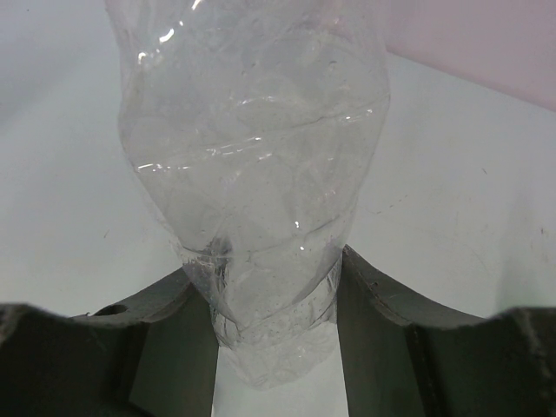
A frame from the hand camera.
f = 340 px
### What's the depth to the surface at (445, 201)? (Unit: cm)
42.1 centimetres.

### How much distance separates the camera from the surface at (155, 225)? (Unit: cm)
36.9 centimetres.

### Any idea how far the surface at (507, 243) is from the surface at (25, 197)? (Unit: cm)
55.6 centimetres.

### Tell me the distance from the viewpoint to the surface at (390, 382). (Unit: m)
0.068 metres.

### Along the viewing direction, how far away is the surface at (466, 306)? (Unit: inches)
14.1 inches.

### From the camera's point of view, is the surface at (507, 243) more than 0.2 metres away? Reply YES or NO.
YES.

